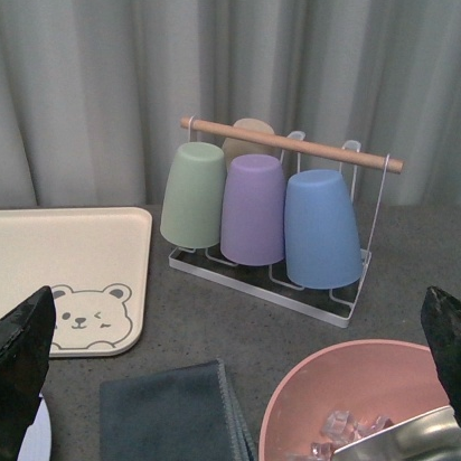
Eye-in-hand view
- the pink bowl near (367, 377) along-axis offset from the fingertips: 15.5 cm.
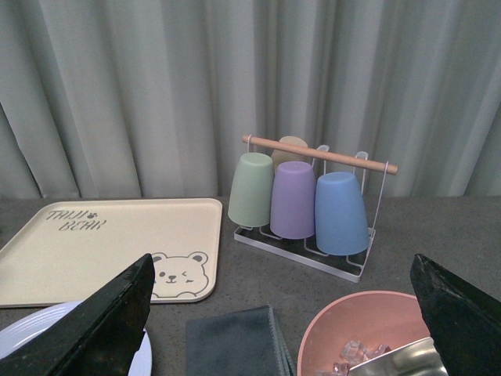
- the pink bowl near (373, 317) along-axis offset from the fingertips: 15.6 cm.
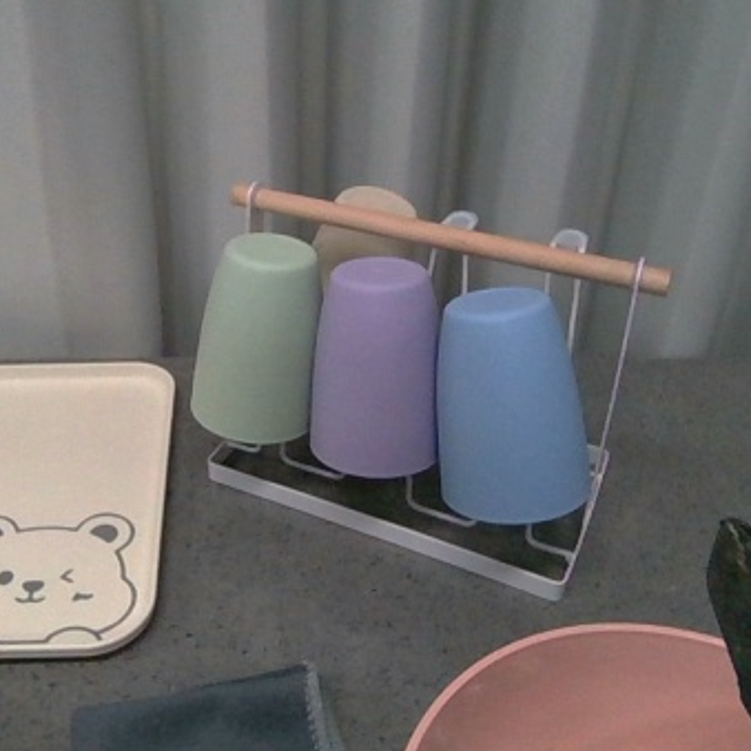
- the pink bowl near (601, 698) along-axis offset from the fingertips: 15.5 cm.
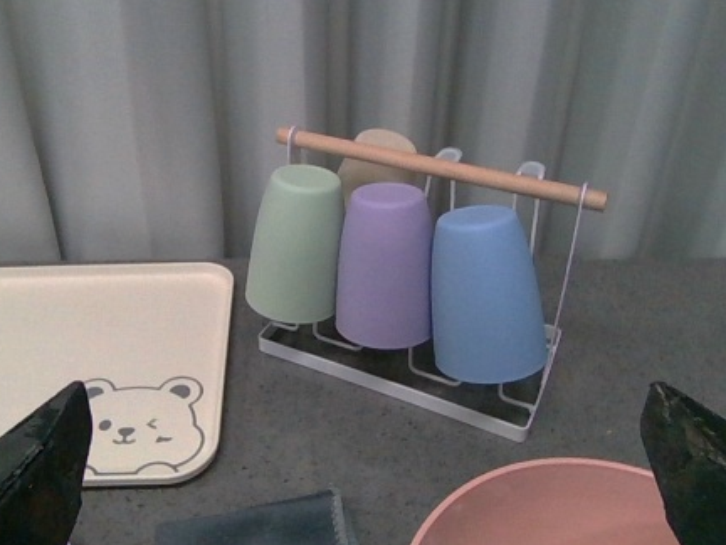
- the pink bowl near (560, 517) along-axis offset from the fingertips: 15.8 cm.
